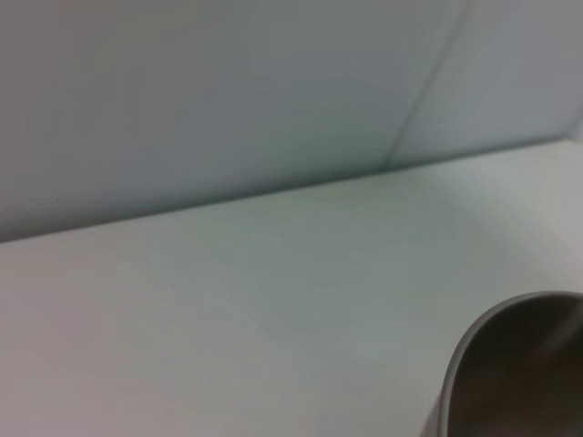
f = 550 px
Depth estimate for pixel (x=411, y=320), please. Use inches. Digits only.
16.1
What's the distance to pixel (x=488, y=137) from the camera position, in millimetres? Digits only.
674
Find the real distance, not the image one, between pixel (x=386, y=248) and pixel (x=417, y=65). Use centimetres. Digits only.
16.8
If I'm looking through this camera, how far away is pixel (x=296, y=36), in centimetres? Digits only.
39.6
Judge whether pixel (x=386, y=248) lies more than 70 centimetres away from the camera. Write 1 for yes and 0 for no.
0
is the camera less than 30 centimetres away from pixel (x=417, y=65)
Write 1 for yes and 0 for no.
0
